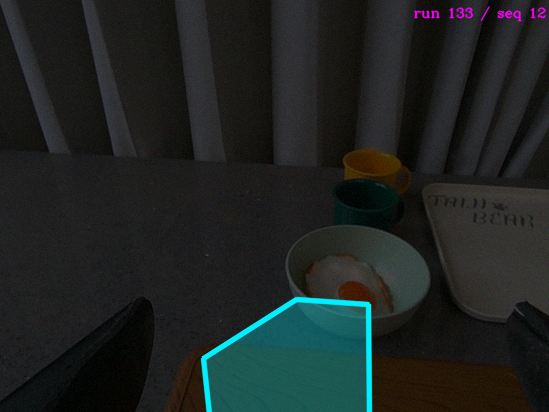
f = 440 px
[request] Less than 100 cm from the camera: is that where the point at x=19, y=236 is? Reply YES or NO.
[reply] YES
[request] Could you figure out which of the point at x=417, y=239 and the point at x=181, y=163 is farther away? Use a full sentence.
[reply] Out of the point at x=417, y=239 and the point at x=181, y=163, the one further from the camera is the point at x=181, y=163.
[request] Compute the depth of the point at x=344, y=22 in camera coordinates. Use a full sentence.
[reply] The camera sees the point at x=344, y=22 at a depth of 59.2 cm.
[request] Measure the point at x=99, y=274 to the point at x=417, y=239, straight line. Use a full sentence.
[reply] A straight line from the point at x=99, y=274 to the point at x=417, y=239 would be 36.3 cm long.
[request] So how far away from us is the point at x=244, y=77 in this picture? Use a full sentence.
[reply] Along the camera's viewing axis, the point at x=244, y=77 is 65.9 cm out.
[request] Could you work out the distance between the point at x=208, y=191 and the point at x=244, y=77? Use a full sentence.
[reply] A string stretched from the point at x=208, y=191 to the point at x=244, y=77 would measure 17.8 cm.
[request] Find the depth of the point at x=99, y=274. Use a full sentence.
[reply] The distance from the camera to the point at x=99, y=274 is 46.9 cm.
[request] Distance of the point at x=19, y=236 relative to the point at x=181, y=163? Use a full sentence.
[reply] The distance from the point at x=181, y=163 to the point at x=19, y=236 is 26.0 cm.
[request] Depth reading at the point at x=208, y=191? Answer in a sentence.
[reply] The distance between the camera and the point at x=208, y=191 comes out to 62.9 cm.
